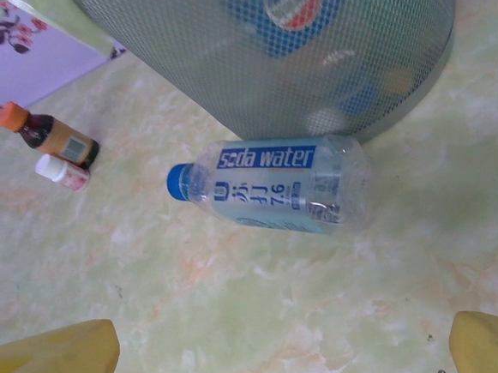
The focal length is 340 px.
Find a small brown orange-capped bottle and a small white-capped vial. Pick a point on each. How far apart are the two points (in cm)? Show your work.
Small brown orange-capped bottle: pixel (51, 137), depth ≈ 38.2 cm
Small white-capped vial: pixel (63, 171), depth ≈ 39.1 cm
Difference across the image ≈ 4.0 cm
Depth difference = 39.1 − 38.2 = 0.9 cm
Straight-line distance = √(difference across the image² + depth difference²) = √(4.0² + 0.9²) = 4.1 cm
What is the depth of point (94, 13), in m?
0.157
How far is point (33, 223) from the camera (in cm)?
44.5
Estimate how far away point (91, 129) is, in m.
0.466
